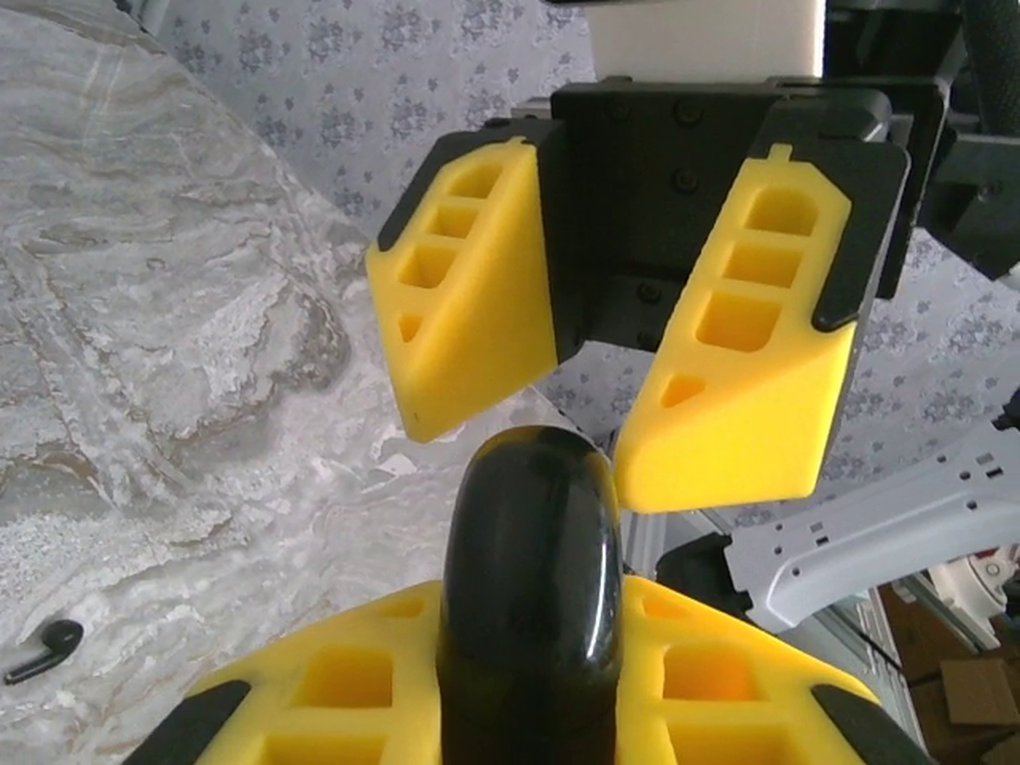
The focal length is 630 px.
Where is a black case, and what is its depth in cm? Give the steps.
Location: (529, 606)
Edge pixels: (443, 595), (620, 595)
Apparent span = 620 - 443 = 177 px
Real span ~ 1.9 cm
Distance = focal length * real span / apparent span = 630 * 1.9 / 177 = 6.8 cm
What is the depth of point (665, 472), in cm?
9.3
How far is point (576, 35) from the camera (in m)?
0.596
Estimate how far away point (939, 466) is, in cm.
38.3
